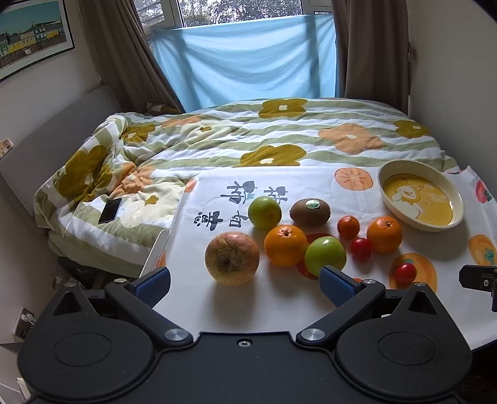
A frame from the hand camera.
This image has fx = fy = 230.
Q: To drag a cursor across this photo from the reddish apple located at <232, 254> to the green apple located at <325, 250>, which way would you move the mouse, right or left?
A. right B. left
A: A. right
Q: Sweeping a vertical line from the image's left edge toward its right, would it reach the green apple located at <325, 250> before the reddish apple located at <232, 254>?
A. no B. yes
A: A. no
